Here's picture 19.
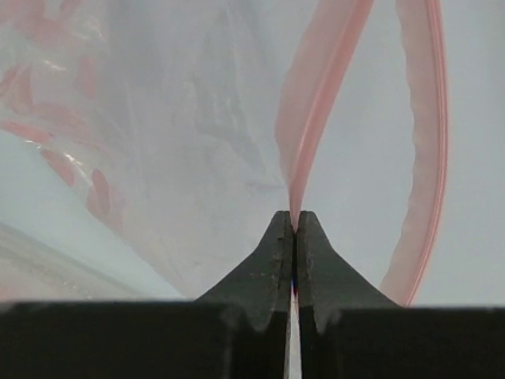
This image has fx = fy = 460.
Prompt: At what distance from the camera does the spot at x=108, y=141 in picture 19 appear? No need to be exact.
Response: 338 millimeters

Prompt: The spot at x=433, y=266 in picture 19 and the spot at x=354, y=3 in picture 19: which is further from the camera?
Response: The spot at x=433, y=266 in picture 19

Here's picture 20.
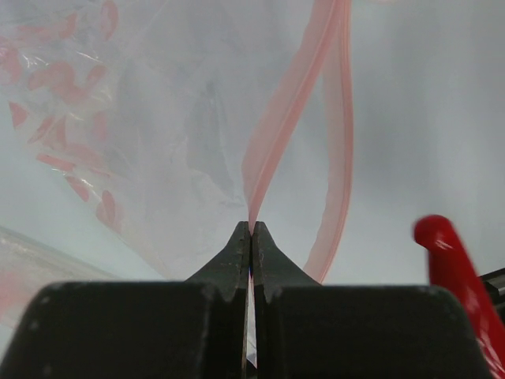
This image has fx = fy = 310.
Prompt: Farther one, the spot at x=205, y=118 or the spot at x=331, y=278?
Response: The spot at x=331, y=278

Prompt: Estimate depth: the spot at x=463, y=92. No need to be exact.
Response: 311 millimeters

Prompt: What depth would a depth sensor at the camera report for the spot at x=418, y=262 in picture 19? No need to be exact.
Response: 358 millimeters

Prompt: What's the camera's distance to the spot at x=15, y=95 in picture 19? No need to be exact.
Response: 330 millimeters

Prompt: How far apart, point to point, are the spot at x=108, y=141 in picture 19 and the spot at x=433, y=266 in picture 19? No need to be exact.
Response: 265 millimeters

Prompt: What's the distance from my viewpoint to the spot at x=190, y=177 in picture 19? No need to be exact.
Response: 345 millimeters

